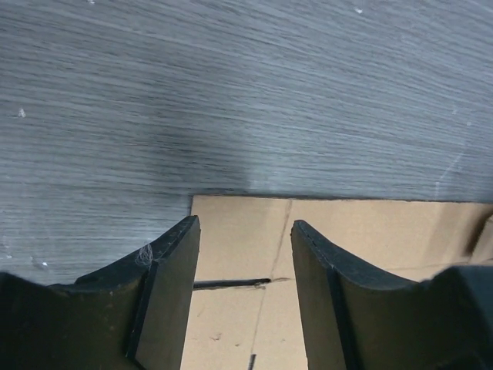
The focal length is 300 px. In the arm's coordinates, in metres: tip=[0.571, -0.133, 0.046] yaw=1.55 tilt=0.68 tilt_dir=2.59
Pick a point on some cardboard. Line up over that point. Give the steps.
Cardboard: pixel (413, 239)
Going straight down, the gripper lands at: (226, 203)
Offset right in the picture ~ 0.157 m
Offset up in the picture ~ -0.052 m
Picture right, in the arm's axes = (cos(yaw), sin(yaw)) = (cos(1.55), sin(1.55)) = (0.021, 1.000)
Picture up, in the arm's axes = (-sin(yaw), cos(yaw)) = (-1.000, 0.021)
Move = offset right * picture right + offset up * picture up = 0.157 * (0.021, 1.000) + (-0.052) * (-1.000, 0.021) = (0.055, 0.156) m
Target = tip + move = (0.571, -0.133) + (0.055, 0.156) = (0.626, 0.023) m
Distance to move = sqrt(0.055**2 + 0.156**2) = 0.165 m
Lined up before the move (within 0.02 m)? 0.165 >= 0.02, so no
